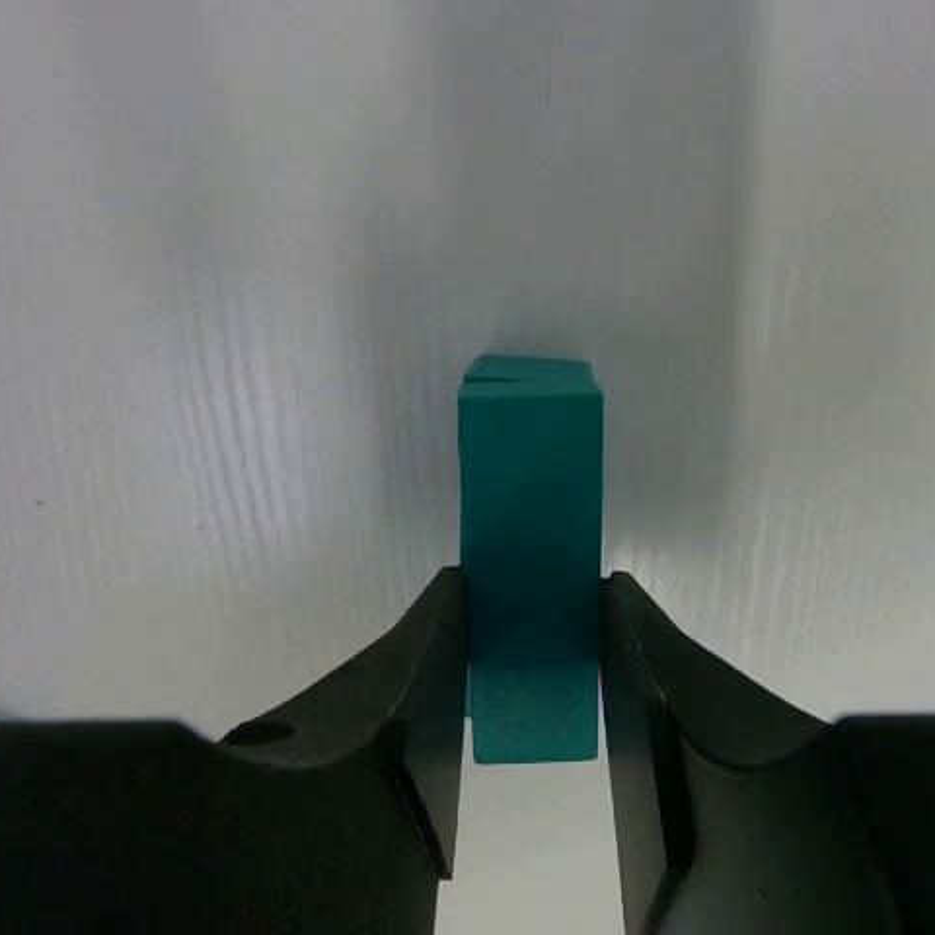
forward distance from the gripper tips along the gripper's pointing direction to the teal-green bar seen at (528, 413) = 1.5 centimetres
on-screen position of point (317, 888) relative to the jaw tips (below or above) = below
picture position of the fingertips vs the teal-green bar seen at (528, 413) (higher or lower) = lower
